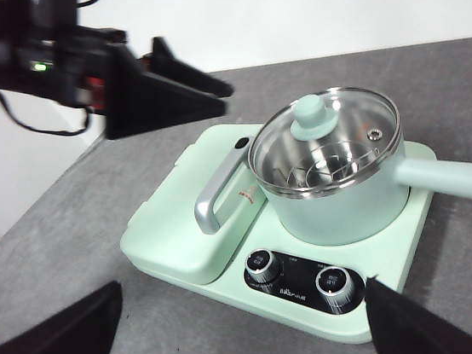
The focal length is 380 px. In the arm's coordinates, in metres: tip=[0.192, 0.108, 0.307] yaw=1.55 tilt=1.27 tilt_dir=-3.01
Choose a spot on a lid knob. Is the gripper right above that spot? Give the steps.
Lid knob: pixel (316, 120)
Where the gripper would land: below the picture
Gap right in the picture ~ 0.028 m
Gap up in the picture ~ 0.258 m
Picture right, in the arm's axes = (cos(yaw), sin(yaw)) = (cos(1.55), sin(1.55)) = (0.021, 1.000)
Picture up, in the arm's axes = (-sin(yaw), cos(yaw)) = (-1.000, 0.021)
Move = gap right * picture right + gap up * picture up = 0.028 * (0.021, 1.000) + 0.258 * (-1.000, 0.021) = (-0.257, 0.033) m
New position = tip + move = (0.192, 0.108) + (-0.257, 0.033) = (-0.065, 0.141) m
Distance to move = sqrt((-0.257)**2 + 0.033**2) = 0.259 m
Lined up (within 0.02 m)? 0.259 >= 0.02, so no
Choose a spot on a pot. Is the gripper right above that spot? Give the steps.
Pot: pixel (330, 165)
Where the gripper would land: below the picture
Gap right in the picture ~ 0.025 m
Gap up in the picture ~ 0.255 m
Picture right, in the arm's axes = (cos(yaw), sin(yaw)) = (cos(1.55), sin(1.55)) = (0.021, 1.000)
Picture up, in the arm's axes = (-sin(yaw), cos(yaw)) = (-1.000, 0.021)
Move = gap right * picture right + gap up * picture up = 0.025 * (0.021, 1.000) + 0.255 * (-1.000, 0.021) = (-0.254, 0.030) m
New position = tip + move = (0.192, 0.108) + (-0.254, 0.030) = (-0.062, 0.138) m
Distance to move = sqrt((-0.254)**2 + 0.030**2) = 0.256 m
Lined up (within 0.02 m)? 0.256 >= 0.02, so no
